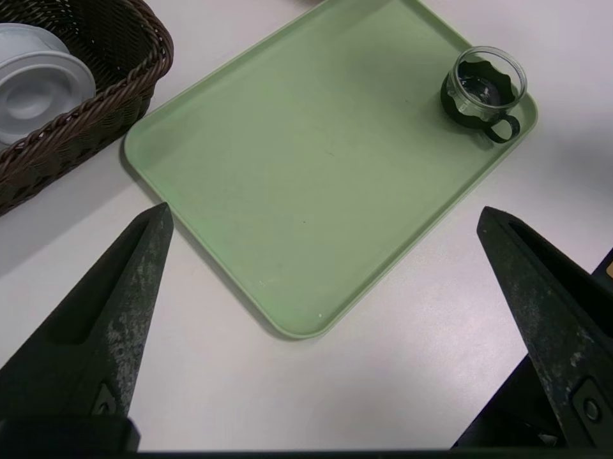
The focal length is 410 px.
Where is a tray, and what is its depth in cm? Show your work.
Pixel: (309, 163)
Edges: (245, 53), (423, 234)
Apparent span = √((423 - 245)² + (234 - 53)²) = 254 px
Real span ≈ 27.0 cm
Depth = focal length · real span / apparent span = 410 · 27.0 / 254 = 43.6 cm
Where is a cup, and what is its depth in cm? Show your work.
Pixel: (485, 81)
Edges: (471, 128), (507, 54)
Apparent span = √((507 - 471)² + (128 - 54)²) = 82 px
Real span ≈ 8.5 cm
Depth = focal length · real span / apparent span = 410 · 8.5 / 82 = 42.5 cm
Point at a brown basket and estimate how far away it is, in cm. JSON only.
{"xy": [113, 34], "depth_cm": 37.8}
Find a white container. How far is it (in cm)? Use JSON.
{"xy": [14, 80], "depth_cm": 30.0}
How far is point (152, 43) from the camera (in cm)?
33.2
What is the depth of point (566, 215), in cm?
42.2
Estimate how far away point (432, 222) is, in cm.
40.3
